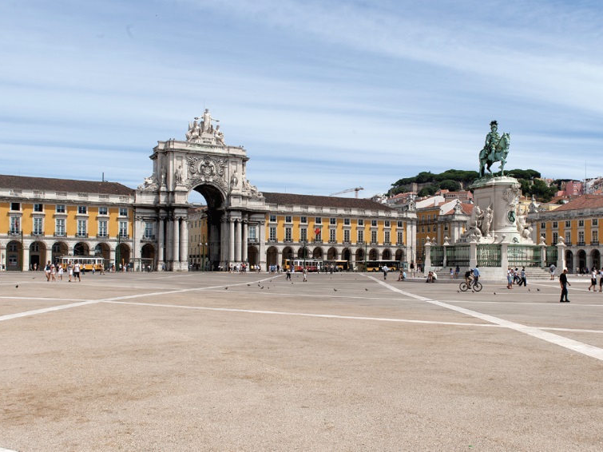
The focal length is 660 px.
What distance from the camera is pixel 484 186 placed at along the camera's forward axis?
4480cm

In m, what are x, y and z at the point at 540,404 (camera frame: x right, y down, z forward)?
(2.70, 2.02, 7.42)

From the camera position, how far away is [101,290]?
105 ft

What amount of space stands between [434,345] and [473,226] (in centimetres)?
3455

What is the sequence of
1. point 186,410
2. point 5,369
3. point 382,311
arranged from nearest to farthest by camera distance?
1. point 186,410
2. point 5,369
3. point 382,311

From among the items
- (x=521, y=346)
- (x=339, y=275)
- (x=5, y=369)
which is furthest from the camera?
(x=339, y=275)

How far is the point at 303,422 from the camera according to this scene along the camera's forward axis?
6.74 meters

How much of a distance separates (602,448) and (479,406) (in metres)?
1.67

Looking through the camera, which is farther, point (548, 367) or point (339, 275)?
point (339, 275)

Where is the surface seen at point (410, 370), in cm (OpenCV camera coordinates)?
(156, 208, 945)

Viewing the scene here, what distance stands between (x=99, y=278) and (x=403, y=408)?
50.1m

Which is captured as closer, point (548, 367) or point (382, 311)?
point (548, 367)

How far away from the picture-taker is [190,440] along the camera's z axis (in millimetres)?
6136

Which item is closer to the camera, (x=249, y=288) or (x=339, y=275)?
(x=249, y=288)

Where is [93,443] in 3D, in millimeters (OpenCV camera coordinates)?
(-1883, 1975, 6052)

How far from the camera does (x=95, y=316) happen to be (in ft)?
57.1

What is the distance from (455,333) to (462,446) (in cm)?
814

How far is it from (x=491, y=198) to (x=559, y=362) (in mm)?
36187

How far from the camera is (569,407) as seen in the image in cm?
726

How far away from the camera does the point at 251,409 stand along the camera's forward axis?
23.9 ft

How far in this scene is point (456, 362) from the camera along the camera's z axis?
1010cm

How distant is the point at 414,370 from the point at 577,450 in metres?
3.79

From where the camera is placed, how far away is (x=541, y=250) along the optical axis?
45.8 metres
